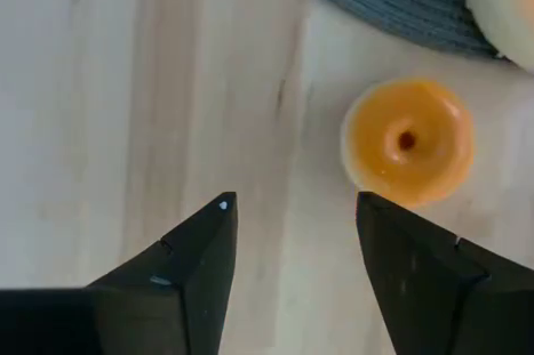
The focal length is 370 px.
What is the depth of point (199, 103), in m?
0.15
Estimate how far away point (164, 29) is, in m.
0.15
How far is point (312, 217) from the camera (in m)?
0.16
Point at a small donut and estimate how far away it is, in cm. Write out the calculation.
Pixel: (407, 122)
Endpoints: (341, 142), (472, 142)
Apparent size = 472 - 341 = 131 px
Physical size ≈ 4.9 cm
Distance from the camera = focal length * physical size / apparent size = 370 * 4.9 / 131 = 13.8 cm
